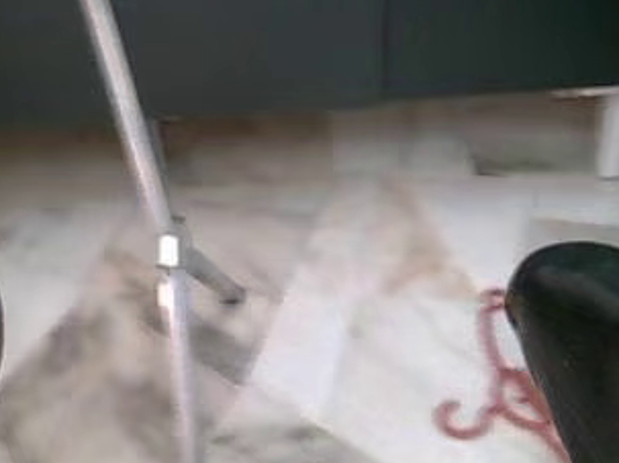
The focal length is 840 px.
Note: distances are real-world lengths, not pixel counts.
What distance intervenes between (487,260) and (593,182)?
244 mm

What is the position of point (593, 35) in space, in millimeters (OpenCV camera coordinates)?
(342, -239, 1069)

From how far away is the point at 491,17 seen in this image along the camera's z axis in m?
1.050

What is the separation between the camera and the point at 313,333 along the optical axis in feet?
3.621

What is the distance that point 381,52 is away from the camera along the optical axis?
1.079 meters

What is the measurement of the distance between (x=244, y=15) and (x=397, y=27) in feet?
0.623

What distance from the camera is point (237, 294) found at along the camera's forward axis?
1130 mm

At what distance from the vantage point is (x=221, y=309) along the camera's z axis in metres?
1.149

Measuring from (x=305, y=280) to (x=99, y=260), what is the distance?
31.7 centimetres

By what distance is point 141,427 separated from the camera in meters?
1.001

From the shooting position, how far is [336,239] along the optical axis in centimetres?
124.7

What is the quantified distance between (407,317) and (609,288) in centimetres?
103.9

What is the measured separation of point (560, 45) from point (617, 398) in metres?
1.061

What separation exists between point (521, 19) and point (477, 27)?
5.3cm

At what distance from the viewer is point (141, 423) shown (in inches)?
39.63

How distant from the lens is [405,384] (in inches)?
40.70

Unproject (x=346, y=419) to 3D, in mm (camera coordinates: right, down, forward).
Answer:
(41, 221, 997)

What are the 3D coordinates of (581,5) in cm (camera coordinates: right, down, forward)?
(31.9, -27.0, 104.0)
